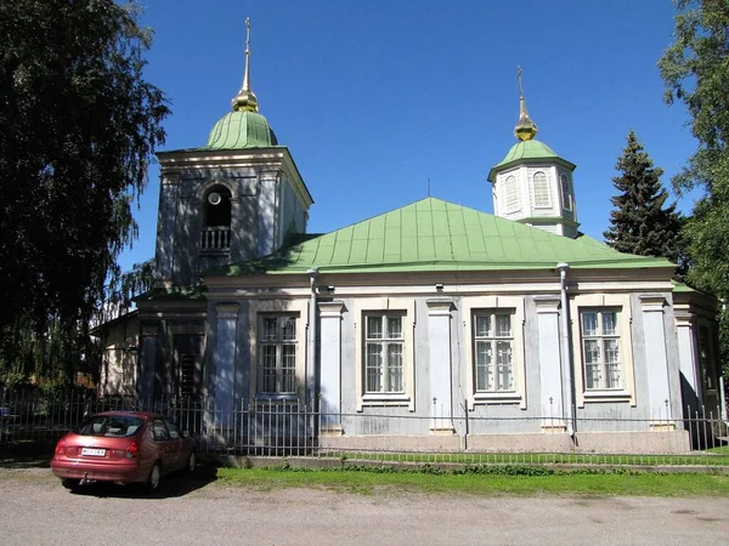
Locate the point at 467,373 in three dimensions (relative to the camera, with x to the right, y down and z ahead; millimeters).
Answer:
(2732, 2668, 15688)

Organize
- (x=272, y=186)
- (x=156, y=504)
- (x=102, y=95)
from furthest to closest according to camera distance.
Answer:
(x=272, y=186), (x=102, y=95), (x=156, y=504)

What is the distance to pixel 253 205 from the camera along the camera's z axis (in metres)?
19.9

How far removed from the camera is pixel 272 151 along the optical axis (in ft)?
65.1

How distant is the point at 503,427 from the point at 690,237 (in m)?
9.50

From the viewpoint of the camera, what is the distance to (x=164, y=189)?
20516 mm

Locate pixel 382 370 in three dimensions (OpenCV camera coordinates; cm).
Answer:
(48, 265, 1599)

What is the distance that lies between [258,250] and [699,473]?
44.8ft

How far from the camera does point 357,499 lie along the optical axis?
10.1 m

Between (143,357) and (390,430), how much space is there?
8429 mm

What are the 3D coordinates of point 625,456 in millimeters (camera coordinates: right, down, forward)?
(5578, 3940, 12617)

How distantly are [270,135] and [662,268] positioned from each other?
1405 centimetres

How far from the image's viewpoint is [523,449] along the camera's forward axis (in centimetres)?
1497

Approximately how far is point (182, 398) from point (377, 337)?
22.0 feet

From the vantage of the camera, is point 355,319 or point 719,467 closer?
point 719,467

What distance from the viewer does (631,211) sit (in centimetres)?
3484

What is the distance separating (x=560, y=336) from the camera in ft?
51.6

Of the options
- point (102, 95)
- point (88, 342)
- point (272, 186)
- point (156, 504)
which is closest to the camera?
point (156, 504)

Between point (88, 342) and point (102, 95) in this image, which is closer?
point (102, 95)

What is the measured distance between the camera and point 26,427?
48.4ft

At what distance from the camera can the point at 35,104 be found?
45.2 ft

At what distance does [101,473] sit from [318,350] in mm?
7189

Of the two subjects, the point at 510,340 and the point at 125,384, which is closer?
the point at 510,340
